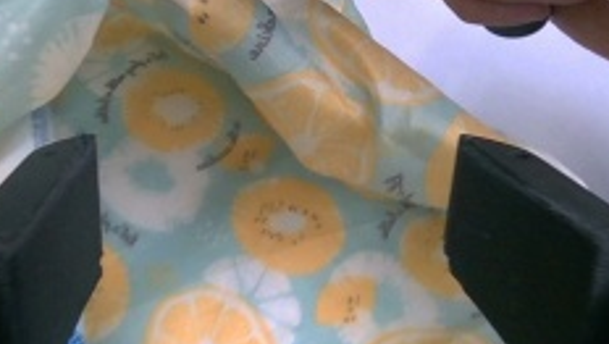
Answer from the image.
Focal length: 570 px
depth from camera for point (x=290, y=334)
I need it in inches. Approx. 8.8in
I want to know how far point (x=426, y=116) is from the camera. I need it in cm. Approx. 18.8cm
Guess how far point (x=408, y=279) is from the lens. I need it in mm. Approx. 249mm
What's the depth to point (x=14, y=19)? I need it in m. Approx. 0.121m
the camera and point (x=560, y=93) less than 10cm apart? No
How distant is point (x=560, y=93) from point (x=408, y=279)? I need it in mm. Approx. 164mm
